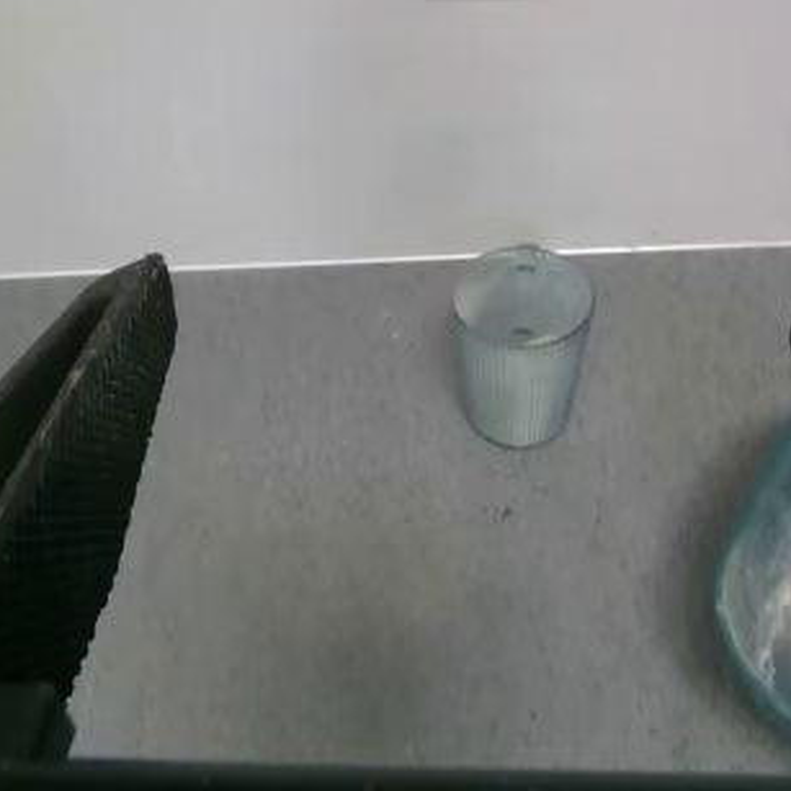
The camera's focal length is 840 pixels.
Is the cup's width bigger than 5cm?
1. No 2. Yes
2
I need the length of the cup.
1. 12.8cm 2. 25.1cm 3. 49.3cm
1
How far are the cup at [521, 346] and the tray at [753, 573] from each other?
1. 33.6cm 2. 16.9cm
2
